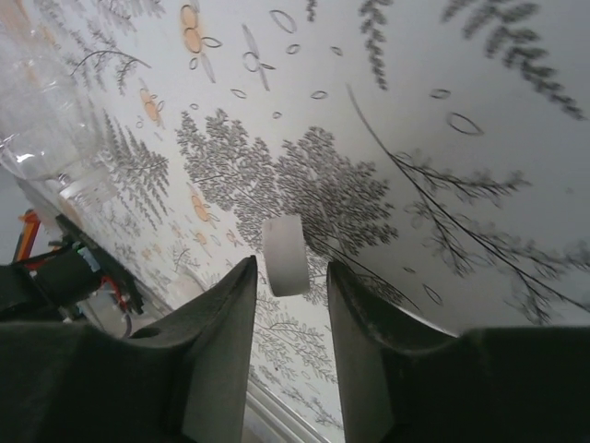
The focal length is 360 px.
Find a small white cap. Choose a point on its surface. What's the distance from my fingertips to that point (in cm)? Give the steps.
Where the fingertips would meet: at (292, 266), depth ≈ 14.9 cm
Small white cap: at (287, 254), depth ≈ 13.4 cm
Ahead = object depth - fingertip depth = 13.4 - 14.9 = -1.5 cm
Right of the fingertips ≈ -0.2 cm
Down from the fingertips ≈ -0.6 cm
Straight-line distance = √(ahead² + right² + down²) = √((-1.5)² + (-0.2)² + (-0.6)²) = 1.6 cm
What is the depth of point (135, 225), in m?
0.302
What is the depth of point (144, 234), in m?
0.300
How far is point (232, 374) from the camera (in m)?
0.095
